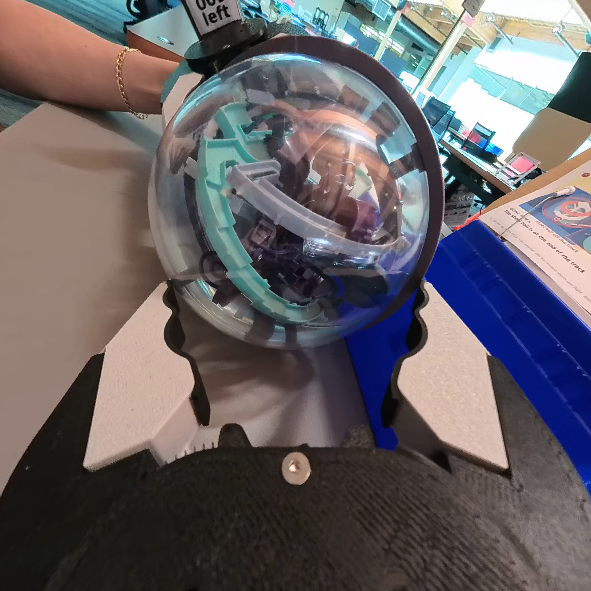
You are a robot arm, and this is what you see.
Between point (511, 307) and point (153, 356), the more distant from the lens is point (511, 307).
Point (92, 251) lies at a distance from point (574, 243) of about 0.471 meters.
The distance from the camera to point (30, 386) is 0.128 meters.
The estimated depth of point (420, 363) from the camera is 0.077 meters.
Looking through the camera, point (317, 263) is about 0.109 meters away.
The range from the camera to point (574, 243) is 0.274 meters.
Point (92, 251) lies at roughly 0.189 meters from the camera.
